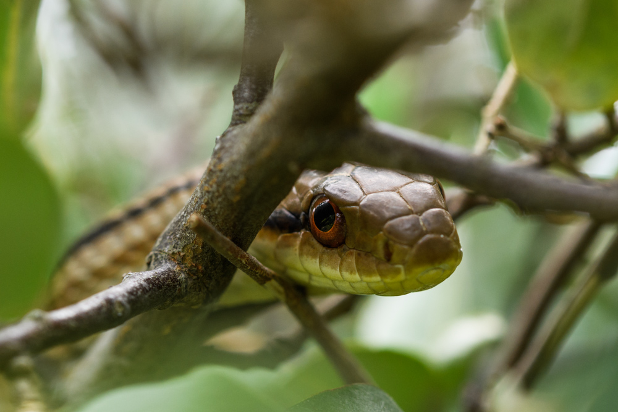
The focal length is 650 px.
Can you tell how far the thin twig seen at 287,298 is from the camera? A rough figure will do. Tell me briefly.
Along the camera's viewing axis, the thin twig seen at 287,298 is 0.08 m out.

